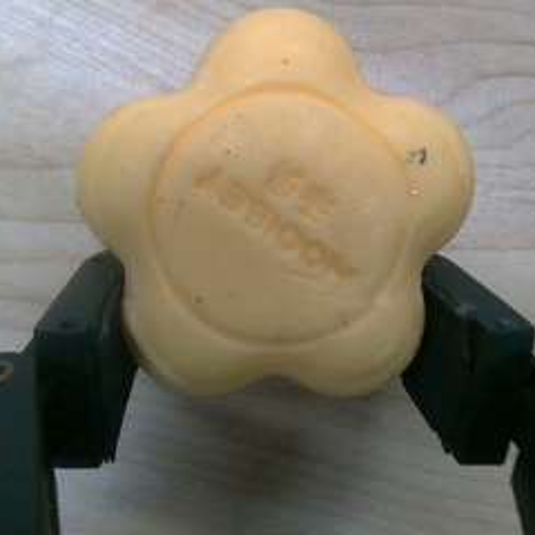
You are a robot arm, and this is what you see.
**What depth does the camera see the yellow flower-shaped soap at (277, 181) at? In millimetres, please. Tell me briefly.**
I'd estimate 61 millimetres.

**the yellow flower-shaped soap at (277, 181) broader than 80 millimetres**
no

